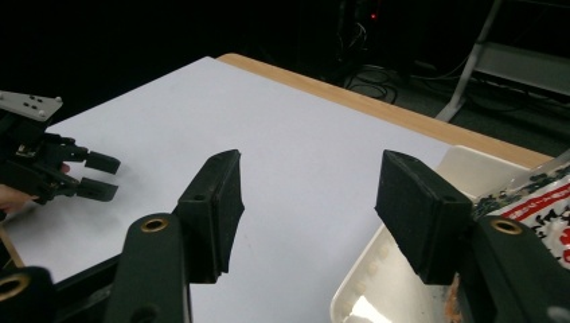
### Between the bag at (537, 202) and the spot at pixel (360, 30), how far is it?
About 75.3 inches, straight-line.

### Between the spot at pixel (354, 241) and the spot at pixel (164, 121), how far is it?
About 15.5 inches, straight-line.

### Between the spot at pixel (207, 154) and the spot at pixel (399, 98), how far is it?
About 62.3 inches, straight-line.

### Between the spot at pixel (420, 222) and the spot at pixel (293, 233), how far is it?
About 11.2 inches, straight-line.

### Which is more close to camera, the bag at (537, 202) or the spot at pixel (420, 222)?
The closer one is the spot at pixel (420, 222).

